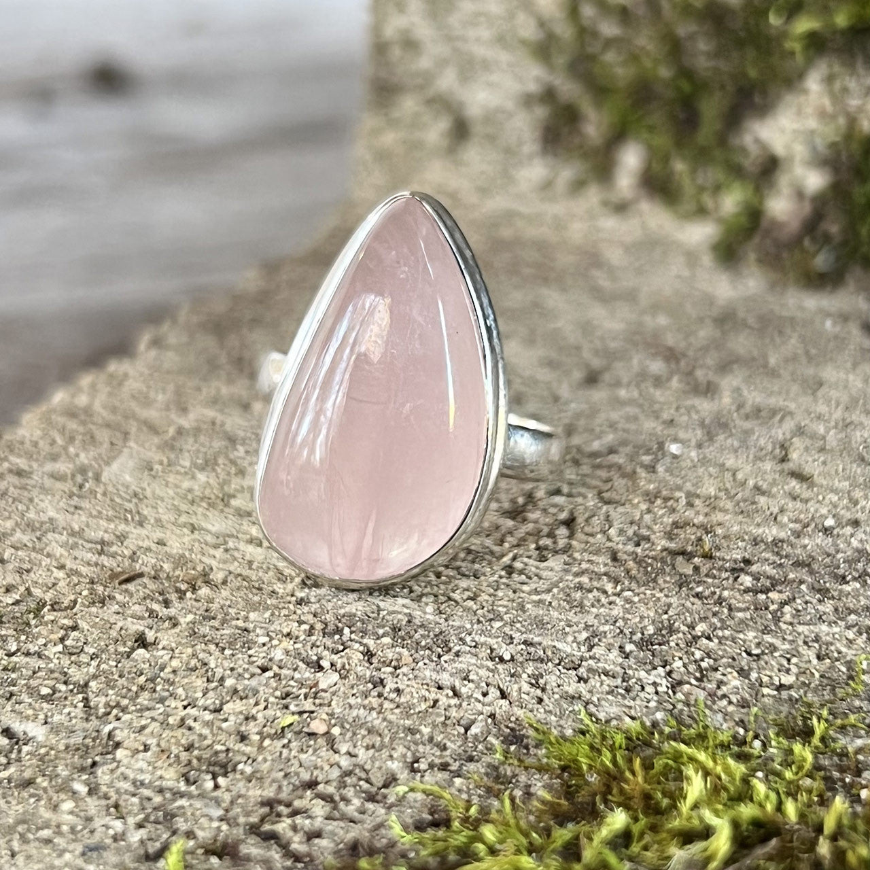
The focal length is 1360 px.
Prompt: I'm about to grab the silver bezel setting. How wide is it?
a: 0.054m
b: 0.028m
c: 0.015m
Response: c

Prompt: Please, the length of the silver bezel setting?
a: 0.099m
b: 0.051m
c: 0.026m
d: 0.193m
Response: c

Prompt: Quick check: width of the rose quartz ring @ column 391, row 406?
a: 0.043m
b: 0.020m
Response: b

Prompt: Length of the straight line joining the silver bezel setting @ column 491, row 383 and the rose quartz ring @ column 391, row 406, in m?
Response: 0.007m

